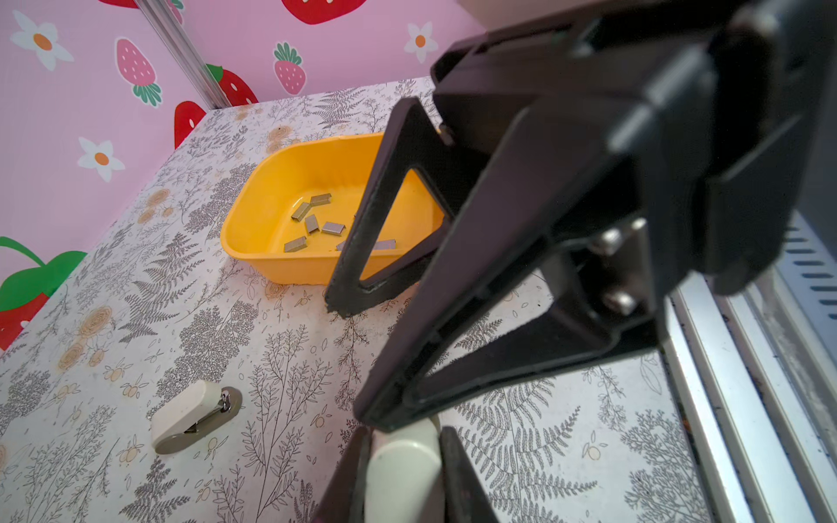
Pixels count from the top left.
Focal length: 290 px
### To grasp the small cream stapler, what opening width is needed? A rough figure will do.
The breadth of the small cream stapler is about 4 centimeters.

